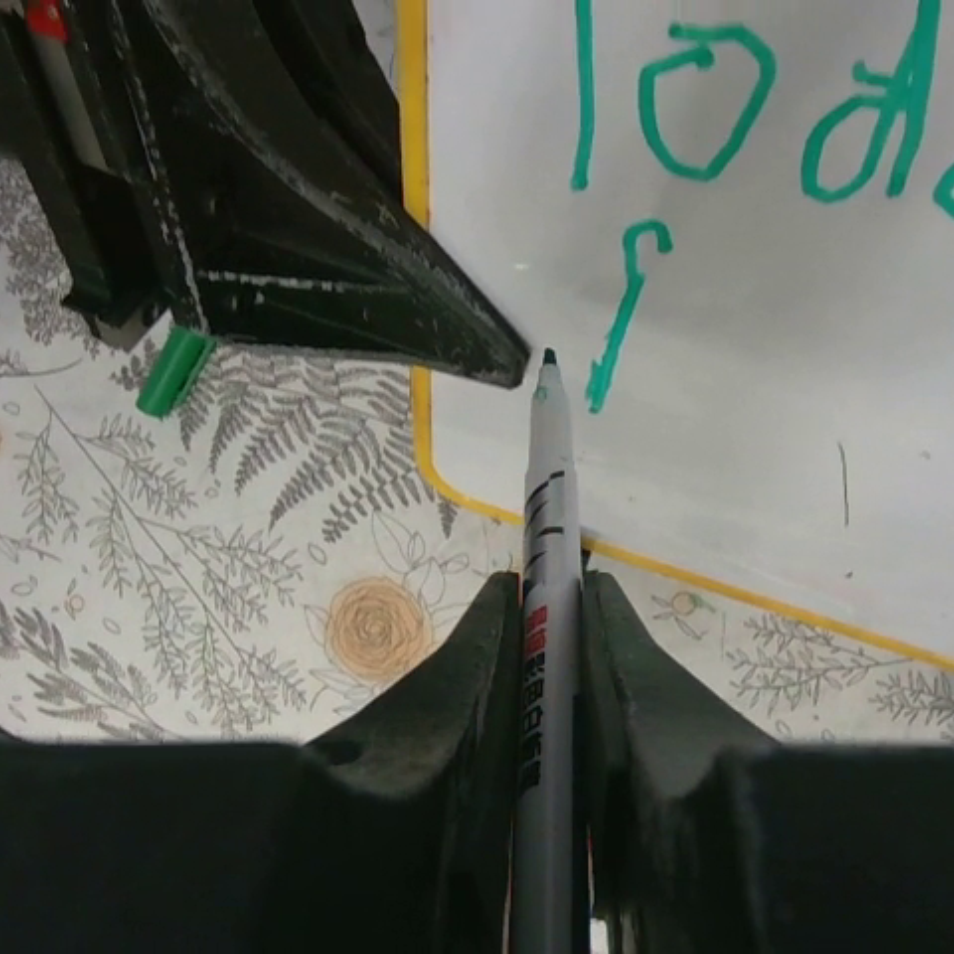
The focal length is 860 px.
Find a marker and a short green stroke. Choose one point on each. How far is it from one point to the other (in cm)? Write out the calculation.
Marker: at (551, 895), depth ≈ 9.3 cm
Short green stroke: at (698, 58), depth ≈ 14.1 cm
Offset in the image plane ≈ 11.8 cm
Depth offset = 14.1 − 9.3 = 4.8 cm
Straight-line distance = √(offset in the image plane² + depth offset²) = √(11.8² + 4.8²) = 12.7 cm
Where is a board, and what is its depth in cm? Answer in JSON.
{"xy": [937, 257], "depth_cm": 15.5}
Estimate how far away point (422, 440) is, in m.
0.26
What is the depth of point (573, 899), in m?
0.09
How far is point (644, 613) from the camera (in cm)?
30.7
